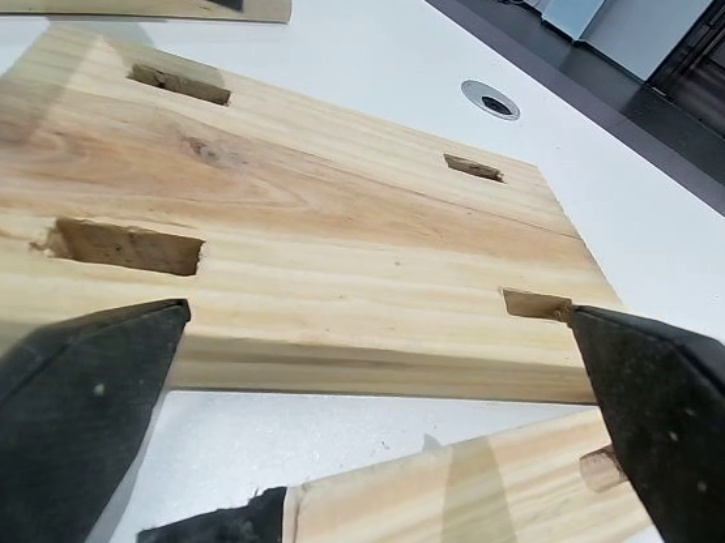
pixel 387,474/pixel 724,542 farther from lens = pixel 387,474
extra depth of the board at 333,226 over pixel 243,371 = 0.03 metres
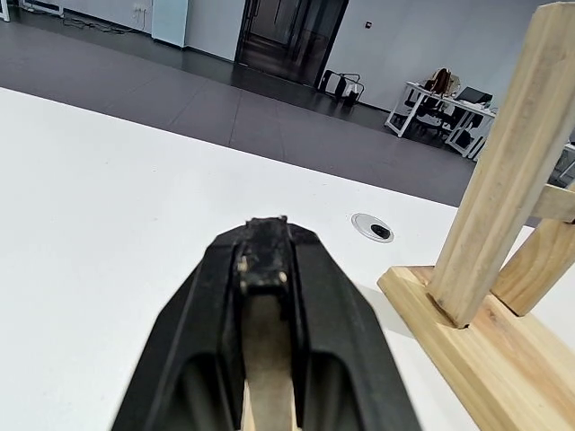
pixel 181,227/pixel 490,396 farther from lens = pixel 181,227
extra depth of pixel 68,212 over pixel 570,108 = 0.10 metres
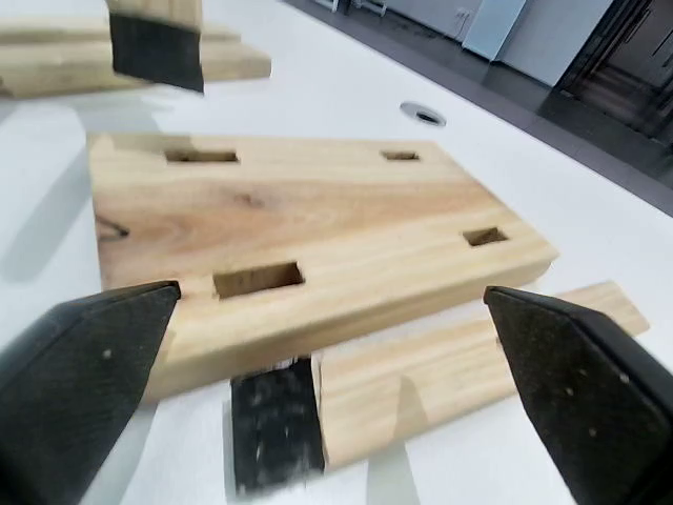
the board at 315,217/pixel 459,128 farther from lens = pixel 459,128
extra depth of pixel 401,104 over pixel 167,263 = 0.25 metres
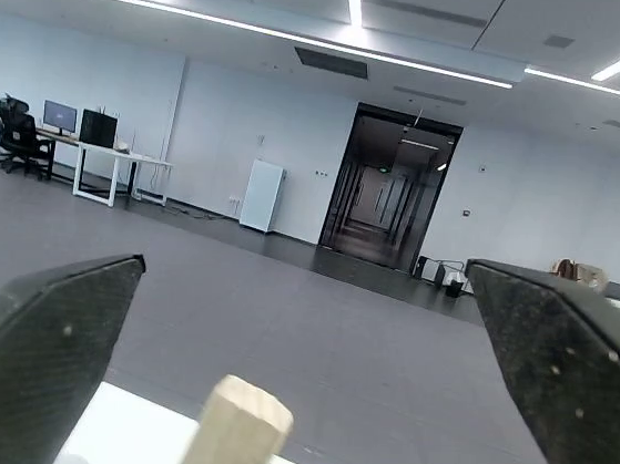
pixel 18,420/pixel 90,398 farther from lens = pixel 90,398
